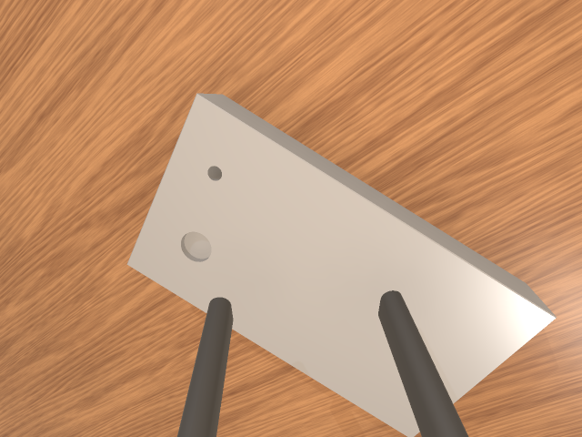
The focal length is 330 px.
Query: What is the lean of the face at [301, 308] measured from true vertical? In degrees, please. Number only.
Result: 90
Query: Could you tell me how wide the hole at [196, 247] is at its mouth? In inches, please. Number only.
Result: 0.7
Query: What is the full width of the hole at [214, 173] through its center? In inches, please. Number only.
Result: 0.3
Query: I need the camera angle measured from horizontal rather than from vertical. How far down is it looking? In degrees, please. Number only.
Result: 67
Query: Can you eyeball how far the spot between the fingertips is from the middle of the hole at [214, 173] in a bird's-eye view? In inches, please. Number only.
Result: 2.9
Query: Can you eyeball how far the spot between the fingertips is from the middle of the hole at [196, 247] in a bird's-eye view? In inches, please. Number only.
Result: 2.6
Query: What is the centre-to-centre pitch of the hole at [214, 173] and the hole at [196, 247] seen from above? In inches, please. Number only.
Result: 1.7
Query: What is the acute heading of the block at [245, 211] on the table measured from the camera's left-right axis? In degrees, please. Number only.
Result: 30
